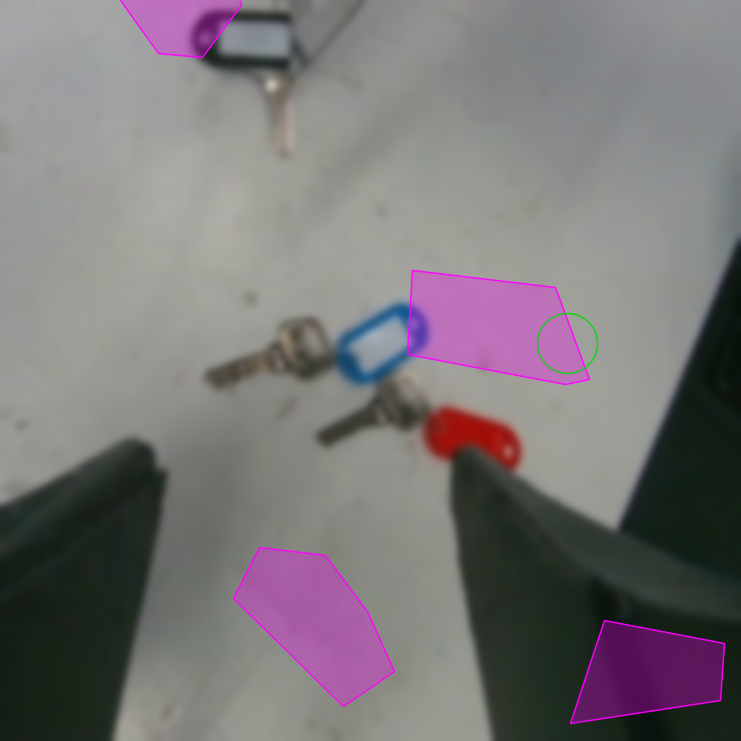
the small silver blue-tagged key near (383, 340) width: 2.2 centimeters
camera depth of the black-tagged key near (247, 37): 26.7 centimeters
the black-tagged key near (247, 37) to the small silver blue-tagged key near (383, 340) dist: 13.3 centimeters
